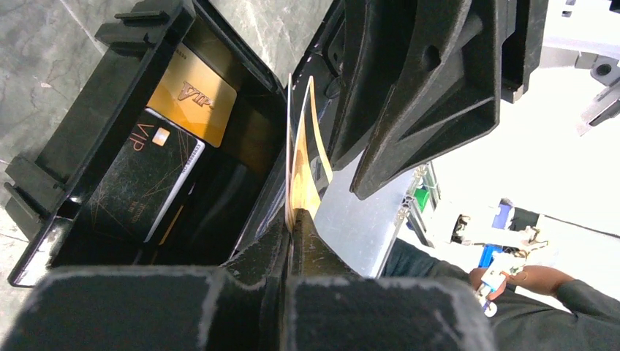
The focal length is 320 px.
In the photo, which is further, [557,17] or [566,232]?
[566,232]

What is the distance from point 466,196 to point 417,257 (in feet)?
4.702

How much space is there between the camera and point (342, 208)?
51.0cm

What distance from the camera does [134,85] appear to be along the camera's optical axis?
0.140 meters

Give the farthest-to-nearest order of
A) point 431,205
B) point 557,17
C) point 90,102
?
1. point 431,205
2. point 557,17
3. point 90,102

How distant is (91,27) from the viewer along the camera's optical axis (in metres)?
0.185

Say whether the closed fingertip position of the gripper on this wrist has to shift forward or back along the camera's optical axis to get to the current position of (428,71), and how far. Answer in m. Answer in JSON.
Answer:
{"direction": "back", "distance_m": 0.028}

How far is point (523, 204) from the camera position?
2.129 metres

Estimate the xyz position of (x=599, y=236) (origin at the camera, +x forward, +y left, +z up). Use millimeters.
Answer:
(2108, -1958, -399)

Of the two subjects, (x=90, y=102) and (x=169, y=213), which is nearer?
(x=90, y=102)

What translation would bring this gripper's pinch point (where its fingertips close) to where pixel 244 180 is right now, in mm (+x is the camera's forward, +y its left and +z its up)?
(95, 44, 15)

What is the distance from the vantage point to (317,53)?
1.165 ft

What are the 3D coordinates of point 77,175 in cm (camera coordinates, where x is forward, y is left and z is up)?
(13.2, 9.8, 0.1)

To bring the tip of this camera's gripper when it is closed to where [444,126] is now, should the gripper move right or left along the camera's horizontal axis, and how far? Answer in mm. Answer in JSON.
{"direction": "right", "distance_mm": 76}

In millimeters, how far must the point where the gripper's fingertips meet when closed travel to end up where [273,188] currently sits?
84

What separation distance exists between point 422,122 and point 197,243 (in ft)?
0.609

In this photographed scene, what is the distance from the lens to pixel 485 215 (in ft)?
7.536

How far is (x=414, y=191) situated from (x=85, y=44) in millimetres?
754

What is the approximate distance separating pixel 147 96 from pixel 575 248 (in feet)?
9.191

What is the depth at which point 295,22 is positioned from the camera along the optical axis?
318 mm

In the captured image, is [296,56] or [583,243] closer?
[296,56]

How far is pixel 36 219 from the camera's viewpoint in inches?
5.03

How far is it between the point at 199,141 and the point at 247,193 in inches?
2.13

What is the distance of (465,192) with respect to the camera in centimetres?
223.8

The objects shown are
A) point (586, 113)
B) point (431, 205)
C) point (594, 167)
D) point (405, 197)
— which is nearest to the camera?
point (586, 113)

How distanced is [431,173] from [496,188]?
1455 mm

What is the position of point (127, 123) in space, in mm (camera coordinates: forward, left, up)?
(141, 82, 24)
